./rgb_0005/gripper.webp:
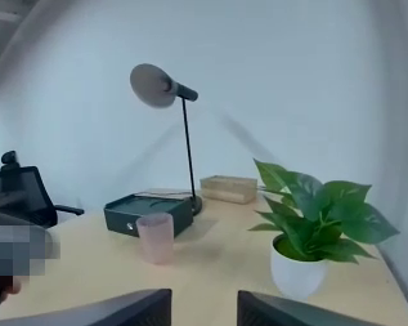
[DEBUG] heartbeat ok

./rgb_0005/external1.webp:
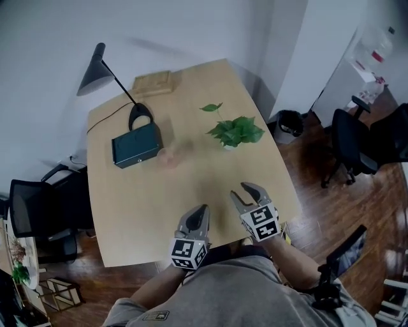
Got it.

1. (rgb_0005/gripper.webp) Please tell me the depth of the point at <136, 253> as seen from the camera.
approximately 40.5 centimetres
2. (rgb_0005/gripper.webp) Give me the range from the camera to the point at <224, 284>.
approximately 29.1 centimetres
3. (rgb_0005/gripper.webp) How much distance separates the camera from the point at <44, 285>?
approximately 27.7 centimetres
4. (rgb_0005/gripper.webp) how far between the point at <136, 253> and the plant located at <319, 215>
approximately 38.6 centimetres
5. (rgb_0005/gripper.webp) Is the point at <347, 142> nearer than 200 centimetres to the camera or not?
yes
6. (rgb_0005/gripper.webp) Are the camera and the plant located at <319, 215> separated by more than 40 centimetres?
no
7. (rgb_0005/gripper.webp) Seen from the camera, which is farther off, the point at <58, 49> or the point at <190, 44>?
the point at <58, 49>
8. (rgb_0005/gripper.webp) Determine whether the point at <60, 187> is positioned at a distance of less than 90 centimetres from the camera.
no
